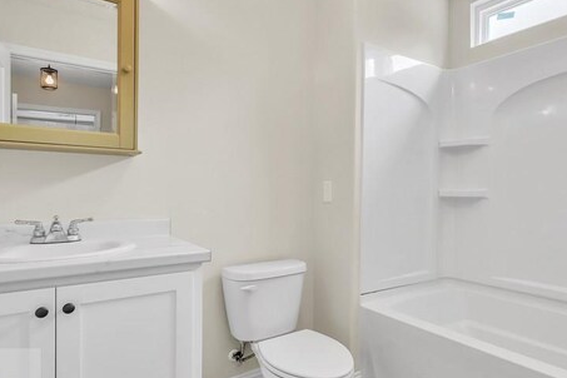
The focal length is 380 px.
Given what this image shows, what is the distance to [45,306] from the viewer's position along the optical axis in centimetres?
119

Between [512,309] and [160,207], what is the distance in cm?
198

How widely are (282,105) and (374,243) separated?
37.6 inches

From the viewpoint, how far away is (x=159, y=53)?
1.87 metres

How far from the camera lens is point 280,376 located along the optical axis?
153 centimetres

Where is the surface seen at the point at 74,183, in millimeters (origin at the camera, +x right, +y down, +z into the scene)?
(-863, -22, 1708)

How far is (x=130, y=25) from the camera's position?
5.52 feet

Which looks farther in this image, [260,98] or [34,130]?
[260,98]

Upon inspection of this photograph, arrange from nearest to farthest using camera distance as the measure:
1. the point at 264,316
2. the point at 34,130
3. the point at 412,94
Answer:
the point at 34,130
the point at 264,316
the point at 412,94

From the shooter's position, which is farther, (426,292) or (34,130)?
(426,292)

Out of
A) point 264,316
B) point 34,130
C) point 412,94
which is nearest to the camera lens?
point 34,130

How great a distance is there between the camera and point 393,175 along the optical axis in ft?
7.21

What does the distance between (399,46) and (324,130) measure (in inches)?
27.0

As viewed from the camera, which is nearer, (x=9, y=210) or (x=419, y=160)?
(x=9, y=210)

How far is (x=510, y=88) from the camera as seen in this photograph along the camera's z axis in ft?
6.73

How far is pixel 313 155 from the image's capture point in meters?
2.32

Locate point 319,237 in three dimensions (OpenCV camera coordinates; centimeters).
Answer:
(23, 29, 227)

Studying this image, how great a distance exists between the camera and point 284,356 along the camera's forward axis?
1614 mm

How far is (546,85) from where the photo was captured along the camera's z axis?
191 cm

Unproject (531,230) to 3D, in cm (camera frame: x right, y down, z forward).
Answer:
(139, 23, 197)

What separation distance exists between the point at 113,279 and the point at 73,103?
794 mm

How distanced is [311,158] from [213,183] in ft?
2.06

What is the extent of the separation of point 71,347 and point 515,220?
2.16 metres
